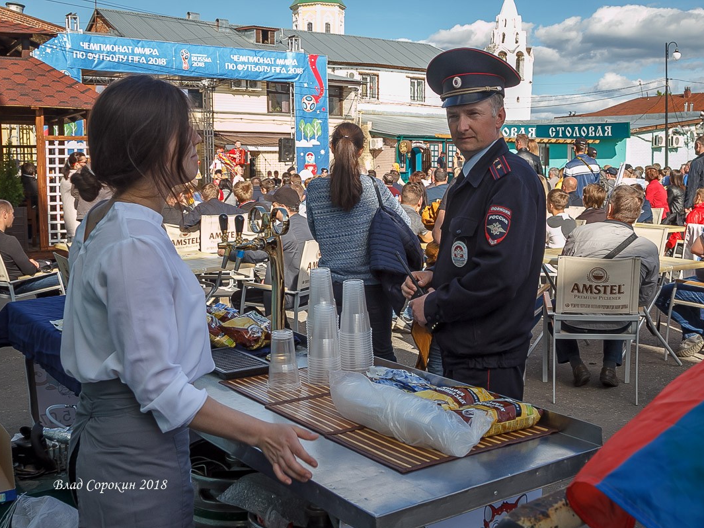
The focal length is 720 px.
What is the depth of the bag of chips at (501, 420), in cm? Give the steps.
Edges: (452, 410), (540, 416)
Actual size: about 23.9 cm
Size in pixels = sqrt((540 - 452)^2 + (416 - 410)^2) = 88 px
Depth = focal length * actual size / size in pixels = 720 * 23.9 / 88 = 195.5 cm
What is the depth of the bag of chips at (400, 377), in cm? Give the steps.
Edges: (368, 370), (434, 388)
Actual size: about 20.9 cm
Size in pixels = sqrt((434 - 368)^2 + (388 - 370)^2) = 68 px
Depth = focal length * actual size / size in pixels = 720 * 20.9 / 68 = 221.3 cm
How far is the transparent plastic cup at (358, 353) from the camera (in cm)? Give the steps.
Edges: (356, 332), (356, 372)
Actual size: about 13.4 cm
Size in pixels = 372 - 332 = 40 px
Depth = focal length * actual size / size in pixels = 720 * 13.4 / 40 = 241.2 cm
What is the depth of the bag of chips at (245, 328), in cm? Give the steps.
Edges: (220, 327), (270, 327)
Actual size: about 19.7 cm
Size in pixels = 270 - 220 = 50 px
Depth = focal length * actual size / size in pixels = 720 * 19.7 / 50 = 283.7 cm
